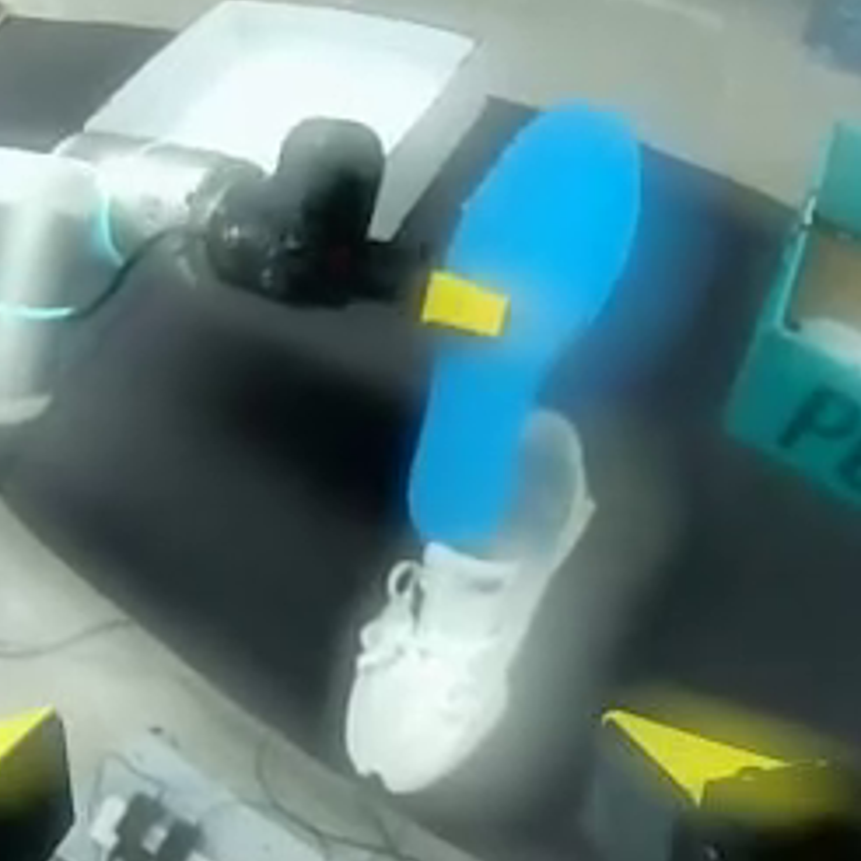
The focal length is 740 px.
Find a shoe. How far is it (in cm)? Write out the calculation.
Pixel: (428, 694)
Edge pixels: (383, 782), (547, 415)
Size in the image = sqrt((547 - 383)^2 + (782 - 415)^2) = 402 px
True size ≈ 27.9 cm
Distance = focal length * true size / size in the image = 740 * 27.9 / 402 = 51.4 cm
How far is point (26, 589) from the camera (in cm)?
150.8
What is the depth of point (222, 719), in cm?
130.6
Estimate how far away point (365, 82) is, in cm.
80.7
